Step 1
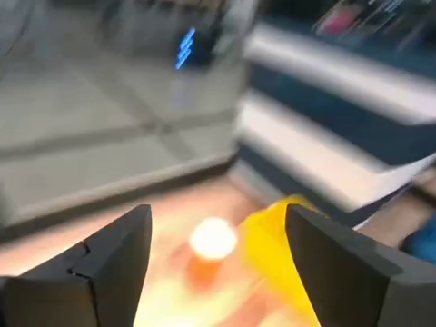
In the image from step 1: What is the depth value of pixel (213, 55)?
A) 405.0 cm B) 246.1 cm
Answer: A
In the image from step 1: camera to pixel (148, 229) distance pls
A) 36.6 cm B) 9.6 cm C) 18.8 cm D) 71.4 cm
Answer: B
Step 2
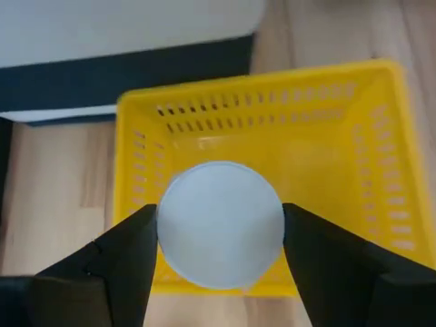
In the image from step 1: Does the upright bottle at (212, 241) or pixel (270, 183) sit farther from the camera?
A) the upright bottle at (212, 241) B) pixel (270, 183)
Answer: B
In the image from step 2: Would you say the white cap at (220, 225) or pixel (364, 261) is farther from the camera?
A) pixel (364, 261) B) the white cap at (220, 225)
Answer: B
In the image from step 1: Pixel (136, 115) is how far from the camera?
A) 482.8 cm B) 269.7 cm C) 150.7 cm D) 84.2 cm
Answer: B
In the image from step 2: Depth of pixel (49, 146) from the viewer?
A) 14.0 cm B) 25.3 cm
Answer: B
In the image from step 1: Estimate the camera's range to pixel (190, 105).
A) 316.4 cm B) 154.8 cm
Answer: A
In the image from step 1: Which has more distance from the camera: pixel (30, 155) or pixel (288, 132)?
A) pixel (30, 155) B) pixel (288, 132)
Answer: A
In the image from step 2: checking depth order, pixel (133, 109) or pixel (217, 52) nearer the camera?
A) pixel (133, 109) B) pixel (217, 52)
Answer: B
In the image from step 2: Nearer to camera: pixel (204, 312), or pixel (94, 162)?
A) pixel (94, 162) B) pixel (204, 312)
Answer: B
